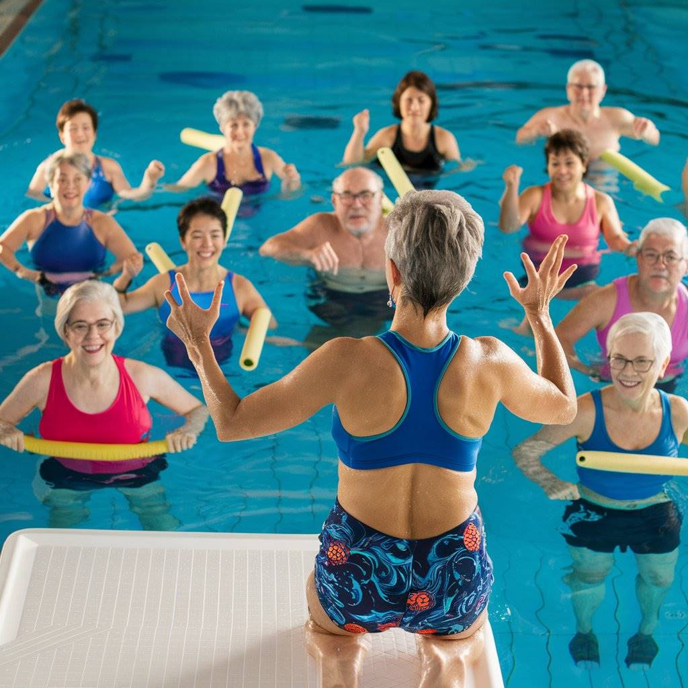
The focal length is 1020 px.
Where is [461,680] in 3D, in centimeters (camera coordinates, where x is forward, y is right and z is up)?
(246, 28, -82)

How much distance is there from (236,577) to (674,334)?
2.70m

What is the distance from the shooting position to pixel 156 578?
117 inches

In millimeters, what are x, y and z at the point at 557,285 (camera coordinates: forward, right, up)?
(2492, 523, 143)

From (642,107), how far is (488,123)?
1.62m

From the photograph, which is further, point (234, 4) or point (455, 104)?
point (234, 4)

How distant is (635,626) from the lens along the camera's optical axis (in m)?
3.68

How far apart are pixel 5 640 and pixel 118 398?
141 centimetres

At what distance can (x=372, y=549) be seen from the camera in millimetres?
2344

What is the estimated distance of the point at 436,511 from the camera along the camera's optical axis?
2.34 m

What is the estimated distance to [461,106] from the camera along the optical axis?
9047 millimetres

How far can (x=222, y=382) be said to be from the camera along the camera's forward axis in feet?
7.48

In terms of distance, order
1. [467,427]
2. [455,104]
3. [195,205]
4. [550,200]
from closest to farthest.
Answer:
[467,427], [195,205], [550,200], [455,104]

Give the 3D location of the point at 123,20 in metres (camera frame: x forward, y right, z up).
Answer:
(11.04, -2.40, 3.52)

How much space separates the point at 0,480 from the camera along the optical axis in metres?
4.36

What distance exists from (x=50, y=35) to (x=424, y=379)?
9.41 meters

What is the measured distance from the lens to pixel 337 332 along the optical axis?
538 cm

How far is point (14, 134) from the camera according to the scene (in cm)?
834

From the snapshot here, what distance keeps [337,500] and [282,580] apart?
0.68 meters

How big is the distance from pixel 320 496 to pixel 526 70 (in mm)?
6770

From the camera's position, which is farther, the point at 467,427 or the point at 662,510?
the point at 662,510

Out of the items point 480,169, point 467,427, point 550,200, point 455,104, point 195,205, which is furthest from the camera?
point 455,104
